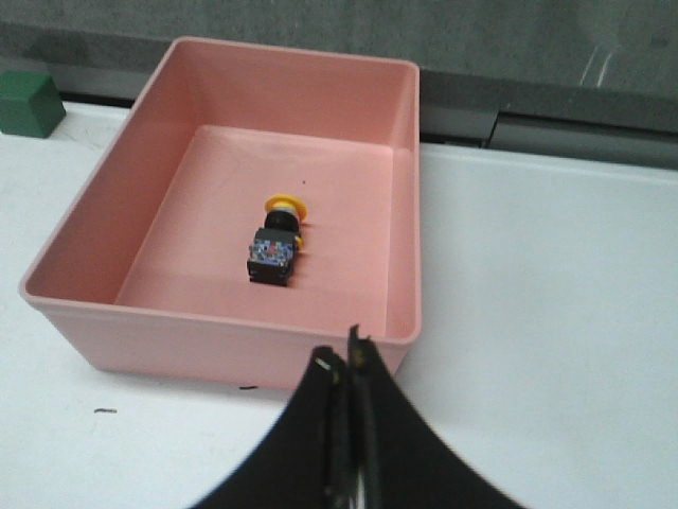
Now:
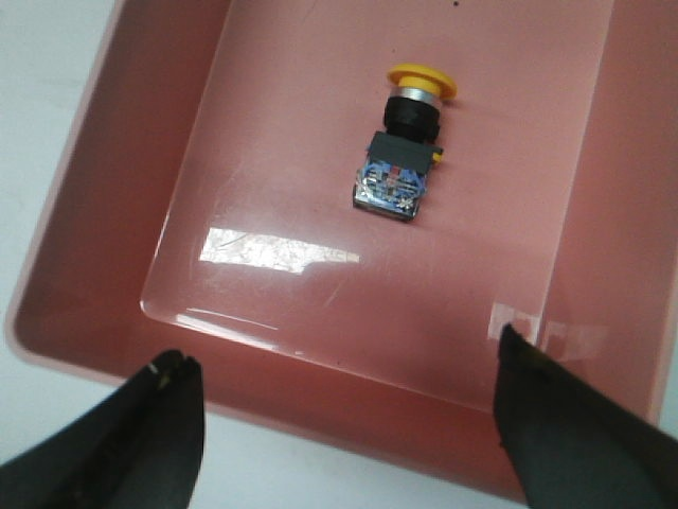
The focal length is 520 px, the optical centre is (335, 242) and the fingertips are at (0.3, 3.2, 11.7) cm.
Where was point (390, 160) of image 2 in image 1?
[269, 239]
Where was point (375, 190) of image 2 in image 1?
[261, 256]
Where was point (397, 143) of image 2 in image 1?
[273, 231]
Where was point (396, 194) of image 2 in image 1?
[274, 256]
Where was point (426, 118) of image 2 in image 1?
[289, 219]
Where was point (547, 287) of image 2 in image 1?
[384, 314]
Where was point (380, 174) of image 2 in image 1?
[263, 247]
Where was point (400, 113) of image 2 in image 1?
[274, 218]
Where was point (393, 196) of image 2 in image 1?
[272, 257]
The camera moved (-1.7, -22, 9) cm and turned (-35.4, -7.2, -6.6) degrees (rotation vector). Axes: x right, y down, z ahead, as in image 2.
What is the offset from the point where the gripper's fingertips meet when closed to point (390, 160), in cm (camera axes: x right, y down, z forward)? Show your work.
Match in image 1: (269, 239)
Lens distortion: small
With the camera's turn undone = (269, 239) rotated by (35.4, 7.2, 6.6) degrees = (352, -136)
Shift in y = -136 - 160 = -296 px
Pixels from centre = -136 - 242 = -378 px
Depth = (focal length · move down - pixels from centre · move ahead) / shift = (520 · (-22) - (-378) · 9) / (-296) = (-11440 - (-3402)) / (-296) = -8038 / (-296) = 27.2 cm
Right of the camera = (x - centre x) · depth / focal length = (390 - 335) · 27.2 / 520 = 2.9 cm
Down from the camera = (y - centre y) · depth / focal length = (160 - 242) · 27.2 / 520 = -4.3 cm
From the fingertips = (right, down, depth) - fingertips = (2.9, -4.3, 27.2) - (0.3, 3.2, 11.7) = (2.6, -7.5, 15.5) cm
If I closed now, would that point be between the fingertips? no
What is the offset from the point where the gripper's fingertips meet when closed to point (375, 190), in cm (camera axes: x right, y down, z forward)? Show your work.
Match in image 1: (261, 256)
Lens distortion: small
With the camera's turn undone = (261, 256) rotated by (35.4, 7.2, 6.6) degrees = (341, -112)
Shift in y = -112 - 190 = -302 px
Pixels from centre = -112 - 242 = -354 px
Depth = (focal length · move down - pixels from centre · move ahead) / shift = (520 · (-22) - (-354) · 9) / (-302) = (-11440 - (-3186)) / (-302) = -8254 / (-302) = 27.3 cm
Right of the camera = (x - centre x) · depth / focal length = (375 - 335) · 27.3 / 520 = 2.1 cm
Down from the camera = (y - centre y) · depth / focal length = (190 - 242) · 27.3 / 520 = -2.7 cm
From the fingertips = (right, down, depth) - fingertips = (2.1, -2.7, 27.3) - (0.3, 3.2, 11.7) = (1.8, -5.9, 15.6) cm
If I closed now, would that point be between the fingertips? no
